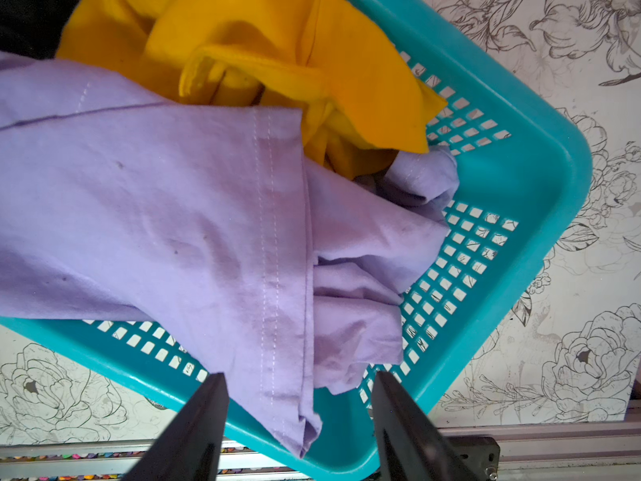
Is the point at [83, 440] or is the point at [130, 337] the farther one from the camera?
The point at [83, 440].
Depth-wise, which is further back, the point at [453, 349] or the point at [230, 453]?
The point at [230, 453].
Give me the depth of the point at [366, 359]. Answer in millimetres.
About 184 millimeters.
